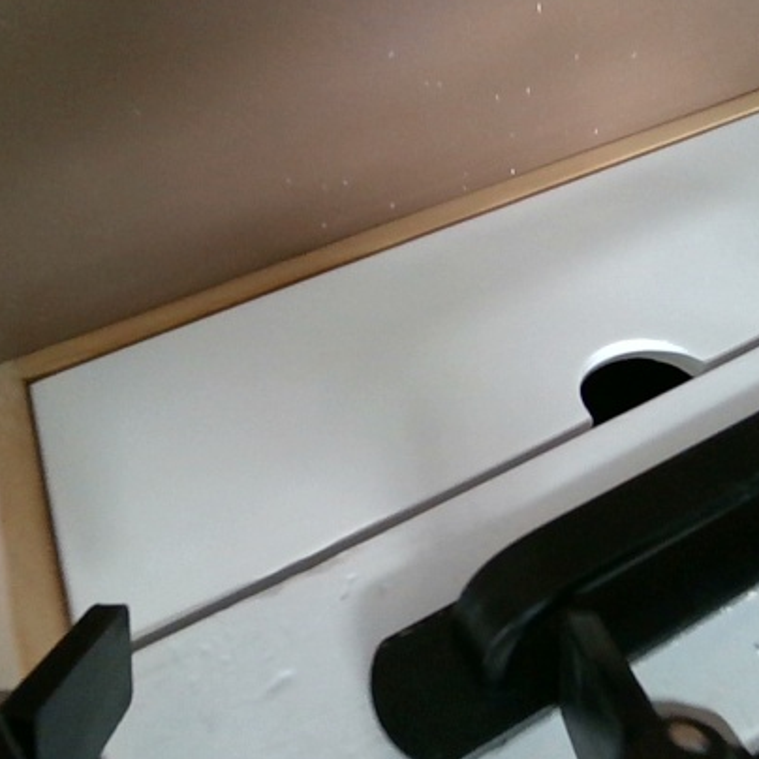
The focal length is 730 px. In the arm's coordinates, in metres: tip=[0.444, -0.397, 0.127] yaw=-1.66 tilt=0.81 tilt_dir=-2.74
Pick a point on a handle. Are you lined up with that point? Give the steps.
Handle: pixel (688, 566)
Where the gripper would land if it went straight down: (184, 289)
Offset right in the picture ≈ 0.071 m
Offset up in the picture ≈ 0.009 m (as if seen from straight overhead; perspective puts the point's pixel below the landing spot)
Picture right, in the arm's axes = (cos(yaw), sin(yaw)) = (cos(-1.66), sin(-1.66)) = (-0.089, -0.996)
Picture up, in the arm's axes = (-sin(yaw), cos(yaw)) = (0.996, -0.089)
Move = offset right × picture right + offset up × picture up = 0.071 × (-0.089, -0.996) + 0.009 × (0.996, -0.089) = (0.003, -0.072) m
New position = tip + move = (0.444, -0.397) + (0.003, -0.072) = (0.447, -0.469) m
Distance to move = √(0.003² + (-0.072)²) = 0.072 m
Lined up (within 0.02 m)? 0.072 ≥ 0.02, so no
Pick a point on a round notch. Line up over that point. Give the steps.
Round notch: pixel (637, 386)
Where the gripper would land if it went straight down: (184, 289)
Offset right in the picture ≈ 0.113 m
Offset up in the picture ≈ -0.009 m
Picture right, in the arm's axes = (cos(yaw), sin(yaw)) = (cos(-1.66), sin(-1.66)) = (-0.089, -0.996)
Picture up, in the arm's axes = (-sin(yaw), cos(yaw)) = (0.996, -0.089)
Move = offset right × picture right + offset up × picture up = 0.113 × (-0.089, -0.996) + (-0.009) × (0.996, -0.089) = (-0.019, -0.112) m
New position = tip + move = (0.444, -0.397) + (-0.019, -0.112) = (0.425, -0.509) m
Distance to move = √((-0.019)² + (-0.112)²) = 0.114 m
Lined up before moving (within 0.02 m)? 0.114 ≥ 0.02, so no
